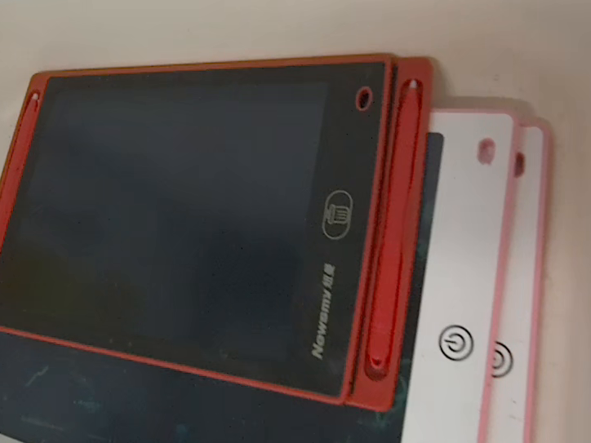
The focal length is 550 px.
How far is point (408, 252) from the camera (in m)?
0.225
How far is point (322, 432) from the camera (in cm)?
22.2
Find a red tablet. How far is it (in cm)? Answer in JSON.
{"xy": [202, 222], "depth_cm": 26.8}
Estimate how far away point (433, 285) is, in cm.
22.1
